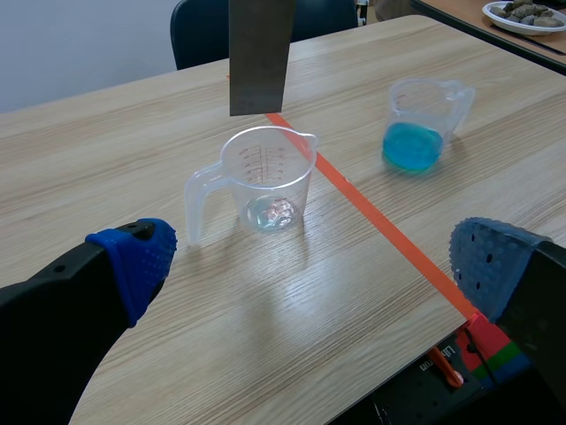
**What's the depth to the blue liquid at (411,145)?**
0.433 m

**gripper aperture needed for the blue liquid at (411,145)?**
0.073 m

**Which object lies further away from the lens, the white bowl at (501,22) or the blue-liquid cup at (419,115)?**
The white bowl

